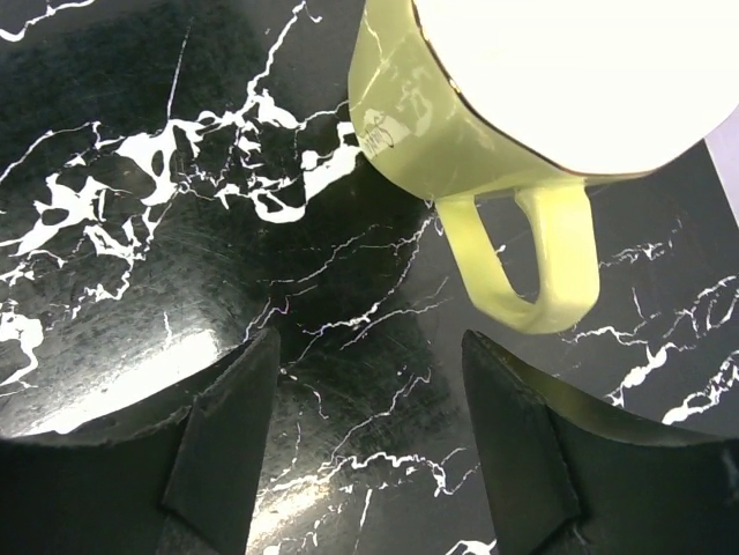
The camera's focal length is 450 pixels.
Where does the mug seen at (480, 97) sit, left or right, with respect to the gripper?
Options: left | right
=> right
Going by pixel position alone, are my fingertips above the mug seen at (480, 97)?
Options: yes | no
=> no
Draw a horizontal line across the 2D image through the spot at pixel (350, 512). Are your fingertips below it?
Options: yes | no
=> no
